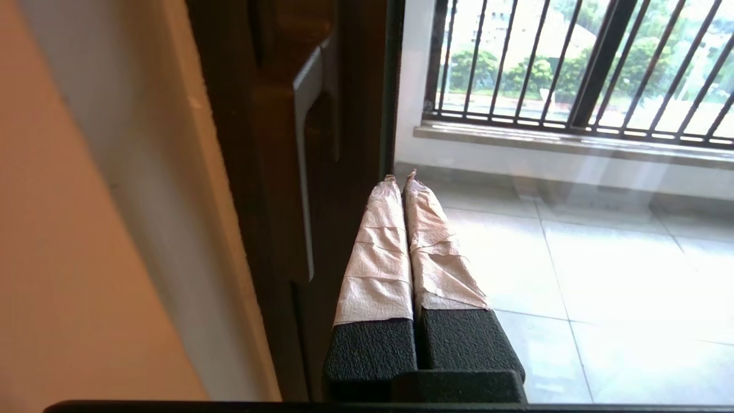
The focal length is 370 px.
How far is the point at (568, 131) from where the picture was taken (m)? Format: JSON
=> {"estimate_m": 1.949}
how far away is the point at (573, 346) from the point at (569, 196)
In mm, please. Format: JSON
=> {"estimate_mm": 921}
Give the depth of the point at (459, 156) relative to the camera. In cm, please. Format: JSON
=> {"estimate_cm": 202.0}
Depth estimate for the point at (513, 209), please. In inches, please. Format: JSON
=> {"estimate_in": 74.3}
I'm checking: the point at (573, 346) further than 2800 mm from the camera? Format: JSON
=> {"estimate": false}
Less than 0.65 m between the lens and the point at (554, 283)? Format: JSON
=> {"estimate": false}
